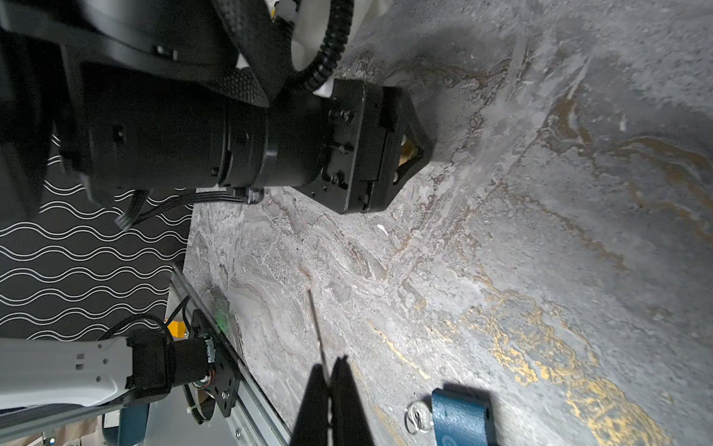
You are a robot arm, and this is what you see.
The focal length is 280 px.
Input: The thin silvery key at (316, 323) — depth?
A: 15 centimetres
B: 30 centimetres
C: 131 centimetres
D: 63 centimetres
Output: B
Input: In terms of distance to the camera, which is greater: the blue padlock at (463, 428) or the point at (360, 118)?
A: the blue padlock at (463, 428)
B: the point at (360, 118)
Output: A
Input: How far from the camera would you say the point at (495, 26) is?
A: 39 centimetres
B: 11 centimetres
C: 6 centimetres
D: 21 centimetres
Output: D
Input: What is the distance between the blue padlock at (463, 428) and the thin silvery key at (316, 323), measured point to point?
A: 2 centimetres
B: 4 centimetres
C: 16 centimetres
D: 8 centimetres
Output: C
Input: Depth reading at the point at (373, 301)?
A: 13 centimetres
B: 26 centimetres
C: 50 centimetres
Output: B
